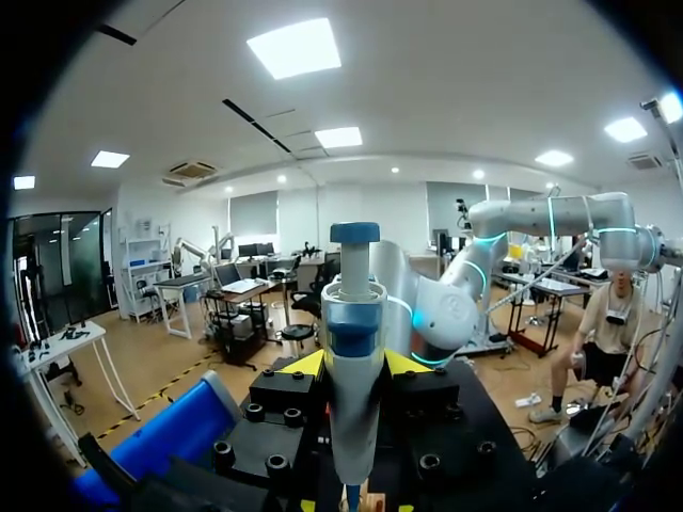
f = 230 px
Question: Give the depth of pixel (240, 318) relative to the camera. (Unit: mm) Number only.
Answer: 2425

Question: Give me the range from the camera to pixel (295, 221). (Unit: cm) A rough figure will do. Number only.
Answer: 538

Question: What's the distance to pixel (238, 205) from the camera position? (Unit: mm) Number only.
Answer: 5484

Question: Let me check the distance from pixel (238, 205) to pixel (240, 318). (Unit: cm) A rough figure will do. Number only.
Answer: 422

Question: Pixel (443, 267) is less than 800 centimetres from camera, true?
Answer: Yes

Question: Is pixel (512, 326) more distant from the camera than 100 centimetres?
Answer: Yes

